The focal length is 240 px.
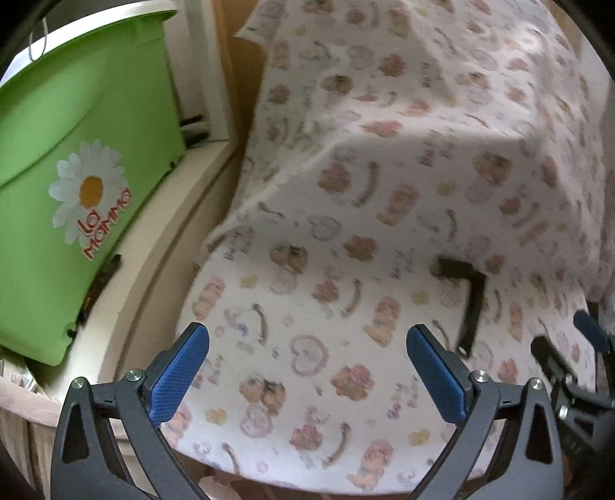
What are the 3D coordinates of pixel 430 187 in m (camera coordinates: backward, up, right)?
(-0.164, 0.055, 0.099)

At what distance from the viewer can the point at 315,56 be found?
219 millimetres

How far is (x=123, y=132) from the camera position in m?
0.185

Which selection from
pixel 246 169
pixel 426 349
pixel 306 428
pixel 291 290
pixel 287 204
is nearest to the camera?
pixel 426 349

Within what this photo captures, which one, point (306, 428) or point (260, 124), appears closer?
point (306, 428)

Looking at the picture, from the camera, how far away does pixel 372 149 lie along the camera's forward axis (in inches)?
6.08

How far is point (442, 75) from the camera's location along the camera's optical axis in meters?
0.156

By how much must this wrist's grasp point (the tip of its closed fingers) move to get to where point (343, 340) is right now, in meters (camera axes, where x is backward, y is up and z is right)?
(-0.059, -0.036, 0.032)

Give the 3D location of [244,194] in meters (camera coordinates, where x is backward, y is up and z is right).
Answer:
(-0.318, 0.088, -0.087)

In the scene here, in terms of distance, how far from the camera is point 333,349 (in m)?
0.186

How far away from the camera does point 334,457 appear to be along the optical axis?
13.1 centimetres

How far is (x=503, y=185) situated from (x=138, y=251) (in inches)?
14.89

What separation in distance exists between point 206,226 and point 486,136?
36.3 centimetres

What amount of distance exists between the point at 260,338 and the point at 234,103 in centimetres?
38.0

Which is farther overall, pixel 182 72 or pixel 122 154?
pixel 182 72

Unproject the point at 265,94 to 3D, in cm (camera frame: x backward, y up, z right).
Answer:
(-27.2, 22.7, -5.7)

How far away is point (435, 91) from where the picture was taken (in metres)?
0.170

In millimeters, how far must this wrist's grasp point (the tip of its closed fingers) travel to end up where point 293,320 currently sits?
75

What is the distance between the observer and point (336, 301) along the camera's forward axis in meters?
0.211

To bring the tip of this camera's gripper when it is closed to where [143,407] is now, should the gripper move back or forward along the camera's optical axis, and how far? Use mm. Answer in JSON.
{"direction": "back", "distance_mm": 83}

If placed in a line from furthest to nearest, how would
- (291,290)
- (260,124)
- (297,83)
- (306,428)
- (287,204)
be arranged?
(260,124) → (297,83) → (291,290) → (287,204) → (306,428)

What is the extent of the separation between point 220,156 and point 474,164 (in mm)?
345

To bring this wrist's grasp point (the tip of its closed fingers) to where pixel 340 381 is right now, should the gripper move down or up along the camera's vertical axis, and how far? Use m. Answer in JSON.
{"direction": "down", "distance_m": 0.066}

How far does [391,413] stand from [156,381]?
171 millimetres

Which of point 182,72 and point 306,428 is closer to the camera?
point 306,428

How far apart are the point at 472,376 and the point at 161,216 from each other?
327mm

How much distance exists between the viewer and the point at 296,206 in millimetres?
196
